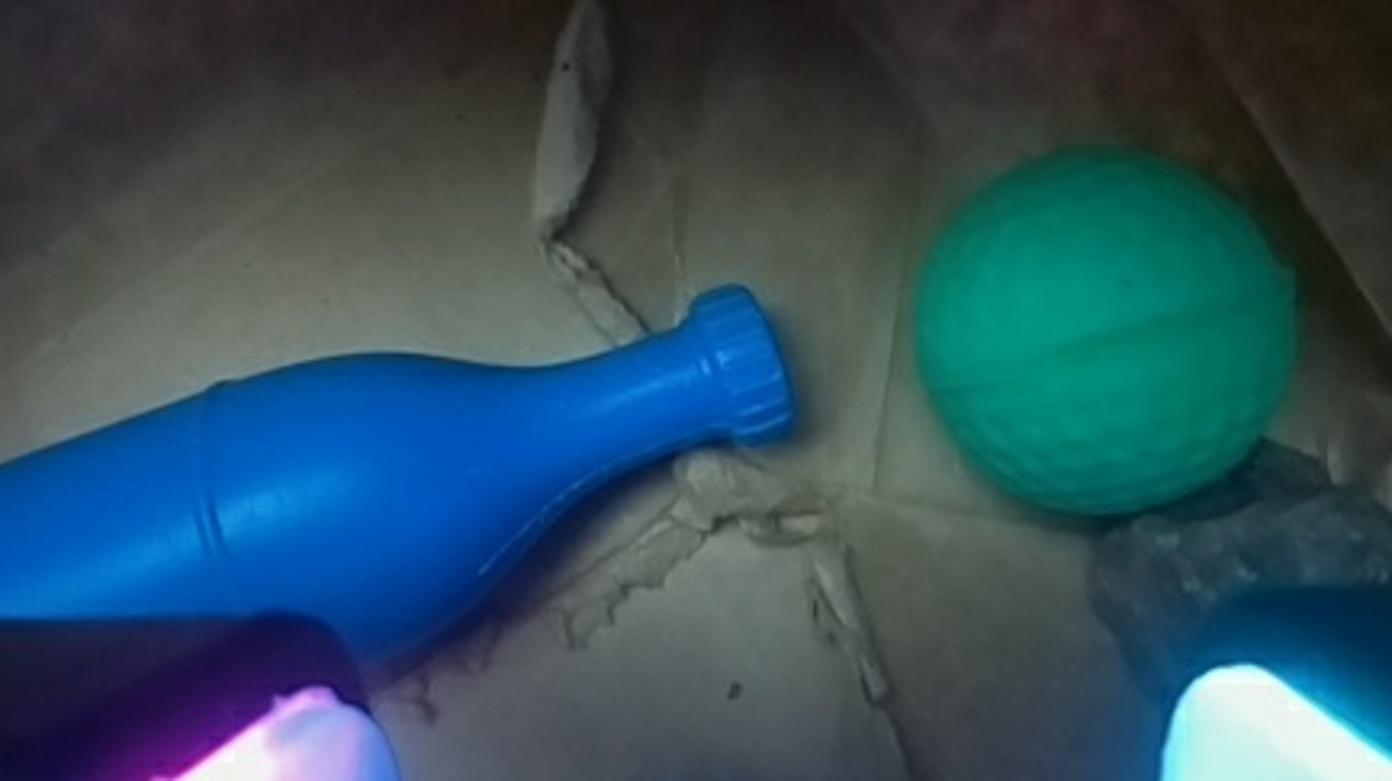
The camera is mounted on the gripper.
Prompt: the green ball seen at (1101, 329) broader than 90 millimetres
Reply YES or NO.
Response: NO

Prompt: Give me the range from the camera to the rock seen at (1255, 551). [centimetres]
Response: 10 centimetres

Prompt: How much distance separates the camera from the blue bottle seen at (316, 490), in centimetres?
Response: 10 centimetres

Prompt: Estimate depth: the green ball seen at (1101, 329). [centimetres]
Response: 10 centimetres

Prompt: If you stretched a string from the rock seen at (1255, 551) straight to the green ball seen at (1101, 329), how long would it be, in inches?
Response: 1 inch

